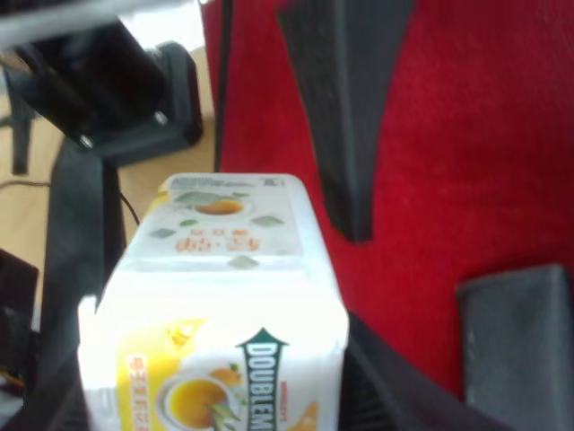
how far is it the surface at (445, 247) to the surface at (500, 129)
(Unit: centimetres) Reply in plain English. The surface at (445, 247) and the surface at (500, 129) sit about 7.5 centimetres from each other.
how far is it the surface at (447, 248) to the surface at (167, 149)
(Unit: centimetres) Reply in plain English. The surface at (447, 248) and the surface at (167, 149) sit about 18.6 centimetres from each other.
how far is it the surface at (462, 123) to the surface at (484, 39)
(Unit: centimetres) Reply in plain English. The surface at (462, 123) and the surface at (484, 39) sit about 5.2 centimetres from each other.
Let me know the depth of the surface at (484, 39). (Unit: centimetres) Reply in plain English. The surface at (484, 39) appears at a camera distance of 33.0 centimetres.
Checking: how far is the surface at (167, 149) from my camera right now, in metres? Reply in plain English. In this image, the depth of the surface at (167, 149) is roughly 0.356 metres.
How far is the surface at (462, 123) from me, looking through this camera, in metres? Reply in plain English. The surface at (462, 123) has a depth from the camera of 0.328 metres.
